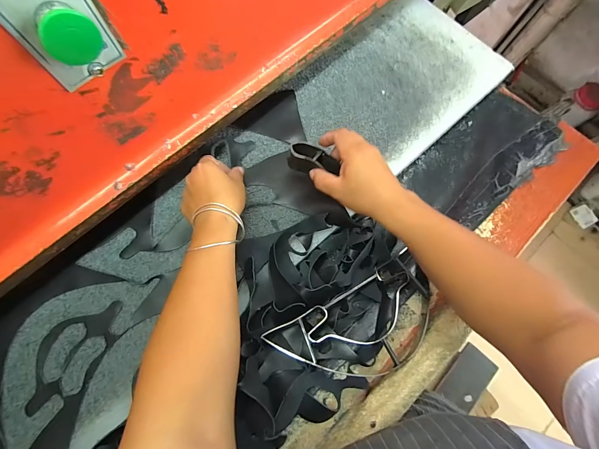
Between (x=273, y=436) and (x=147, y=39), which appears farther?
(x=273, y=436)

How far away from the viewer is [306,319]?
0.41 metres

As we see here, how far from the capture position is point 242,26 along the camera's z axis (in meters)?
0.35

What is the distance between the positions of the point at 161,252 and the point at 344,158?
0.29 meters

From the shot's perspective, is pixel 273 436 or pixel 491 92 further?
pixel 491 92

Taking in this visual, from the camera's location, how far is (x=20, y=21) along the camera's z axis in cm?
20.7

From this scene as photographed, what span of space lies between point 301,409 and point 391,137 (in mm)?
425

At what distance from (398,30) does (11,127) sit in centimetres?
59.0

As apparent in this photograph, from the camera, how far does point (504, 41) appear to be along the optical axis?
1514 mm

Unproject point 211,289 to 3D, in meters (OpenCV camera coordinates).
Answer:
(-0.089, 0.066, 0.299)

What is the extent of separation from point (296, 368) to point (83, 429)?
0.870 ft

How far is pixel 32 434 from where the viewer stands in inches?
13.78

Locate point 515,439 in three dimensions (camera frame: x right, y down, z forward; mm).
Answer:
(157, 157, 216)

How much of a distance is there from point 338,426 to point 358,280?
0.19m

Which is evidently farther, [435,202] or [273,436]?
[435,202]

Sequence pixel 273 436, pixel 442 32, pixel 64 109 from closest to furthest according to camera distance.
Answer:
pixel 64 109, pixel 273 436, pixel 442 32

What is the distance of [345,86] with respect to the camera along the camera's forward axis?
1.677 ft

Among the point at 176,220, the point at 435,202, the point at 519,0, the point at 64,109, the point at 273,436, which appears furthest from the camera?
the point at 519,0

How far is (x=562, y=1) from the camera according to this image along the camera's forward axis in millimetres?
1280

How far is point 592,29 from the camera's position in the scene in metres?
1.36

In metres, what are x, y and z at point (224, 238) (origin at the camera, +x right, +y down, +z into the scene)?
(-0.088, 0.016, 0.347)

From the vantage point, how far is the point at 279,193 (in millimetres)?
455

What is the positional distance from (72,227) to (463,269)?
452 mm
